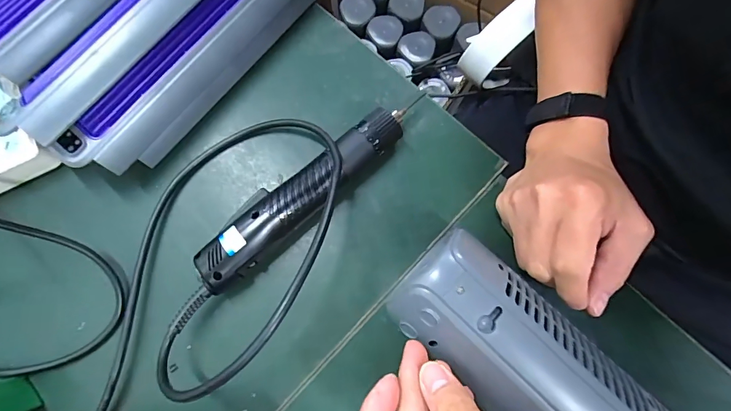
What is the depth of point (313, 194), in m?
0.30
